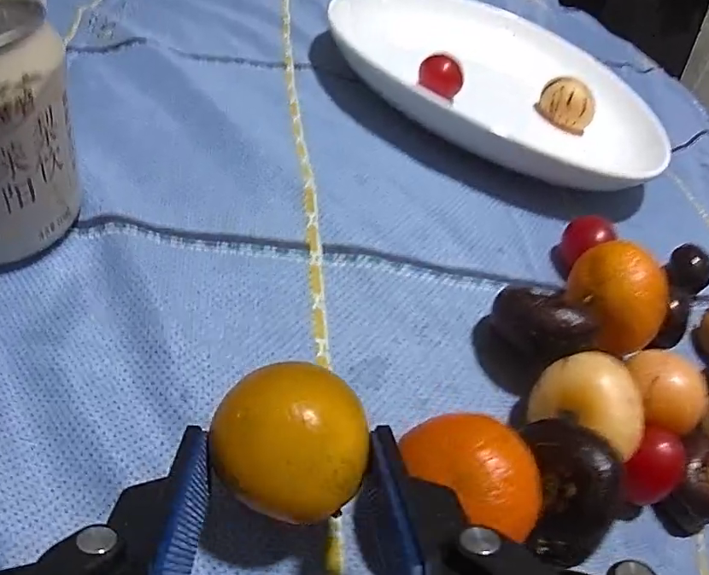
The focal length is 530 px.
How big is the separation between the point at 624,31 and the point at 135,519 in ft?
6.527

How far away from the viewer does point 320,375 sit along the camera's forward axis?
0.114 metres

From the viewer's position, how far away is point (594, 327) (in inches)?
7.11

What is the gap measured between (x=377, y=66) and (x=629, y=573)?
25.5 cm

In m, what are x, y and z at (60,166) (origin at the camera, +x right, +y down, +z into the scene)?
(-0.104, -0.045, 0.164)

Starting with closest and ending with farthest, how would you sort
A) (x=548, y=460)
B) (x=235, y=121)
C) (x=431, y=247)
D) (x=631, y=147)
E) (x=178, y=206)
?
(x=548, y=460) < (x=178, y=206) < (x=431, y=247) < (x=235, y=121) < (x=631, y=147)

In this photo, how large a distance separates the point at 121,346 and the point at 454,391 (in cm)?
11.8

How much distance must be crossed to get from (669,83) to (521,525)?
0.600 meters

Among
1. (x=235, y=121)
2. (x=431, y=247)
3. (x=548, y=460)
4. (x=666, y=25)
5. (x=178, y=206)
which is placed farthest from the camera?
(x=666, y=25)

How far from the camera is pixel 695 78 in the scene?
4.689 feet

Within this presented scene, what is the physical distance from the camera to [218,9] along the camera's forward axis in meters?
0.360

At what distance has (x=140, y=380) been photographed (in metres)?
0.158

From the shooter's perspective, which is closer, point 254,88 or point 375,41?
point 254,88

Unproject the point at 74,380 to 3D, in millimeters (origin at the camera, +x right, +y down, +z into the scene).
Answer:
(-88, 29, 148)

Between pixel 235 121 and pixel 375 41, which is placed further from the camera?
pixel 375 41

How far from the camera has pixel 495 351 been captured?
20.1cm

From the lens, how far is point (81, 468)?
0.434 feet

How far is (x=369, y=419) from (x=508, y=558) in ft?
0.323

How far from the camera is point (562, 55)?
406mm

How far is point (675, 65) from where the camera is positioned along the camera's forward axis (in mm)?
1395

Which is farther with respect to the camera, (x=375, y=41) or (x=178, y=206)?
(x=375, y=41)

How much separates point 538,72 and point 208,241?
33.7 cm

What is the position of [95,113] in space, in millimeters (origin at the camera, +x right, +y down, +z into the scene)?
(-131, -92, 238)
